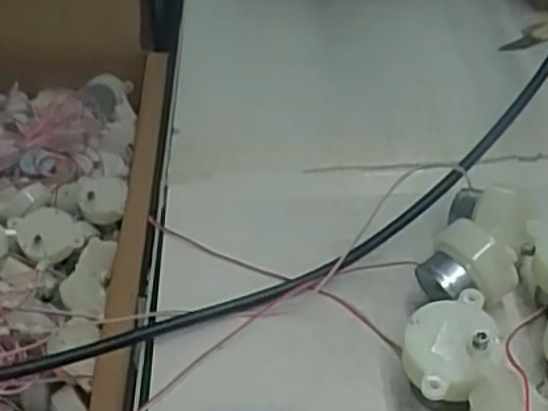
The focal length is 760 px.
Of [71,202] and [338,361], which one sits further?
[71,202]

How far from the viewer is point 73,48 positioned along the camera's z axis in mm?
594

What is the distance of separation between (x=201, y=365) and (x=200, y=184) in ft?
0.327

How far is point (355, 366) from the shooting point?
0.267 m

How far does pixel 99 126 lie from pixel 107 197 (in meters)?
0.085

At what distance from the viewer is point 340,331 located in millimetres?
278

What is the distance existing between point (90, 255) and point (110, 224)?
35mm

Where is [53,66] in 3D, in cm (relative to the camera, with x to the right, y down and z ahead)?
(-17.6, -11.1, 61.1)

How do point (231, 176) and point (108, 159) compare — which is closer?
point (231, 176)

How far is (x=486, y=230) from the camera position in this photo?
0.272m

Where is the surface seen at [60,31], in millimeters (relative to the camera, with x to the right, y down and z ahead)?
(-165, -134, 589)

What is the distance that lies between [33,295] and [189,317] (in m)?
0.154

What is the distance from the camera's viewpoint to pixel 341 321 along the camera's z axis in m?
0.282

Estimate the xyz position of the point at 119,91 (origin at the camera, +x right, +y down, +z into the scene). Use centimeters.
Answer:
(-11.7, -8.6, 57.9)

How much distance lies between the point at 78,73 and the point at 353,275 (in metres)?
0.395

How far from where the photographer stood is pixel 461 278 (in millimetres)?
270

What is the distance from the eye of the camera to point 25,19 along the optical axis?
598mm

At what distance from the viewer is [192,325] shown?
0.929 ft

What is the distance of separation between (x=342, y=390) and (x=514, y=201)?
0.095m

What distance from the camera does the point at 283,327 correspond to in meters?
0.284

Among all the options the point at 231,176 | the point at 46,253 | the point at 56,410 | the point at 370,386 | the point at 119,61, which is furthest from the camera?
the point at 119,61

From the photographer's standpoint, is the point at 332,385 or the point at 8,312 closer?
the point at 332,385

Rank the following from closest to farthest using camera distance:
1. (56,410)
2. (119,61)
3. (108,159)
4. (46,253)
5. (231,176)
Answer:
(231,176)
(56,410)
(46,253)
(108,159)
(119,61)
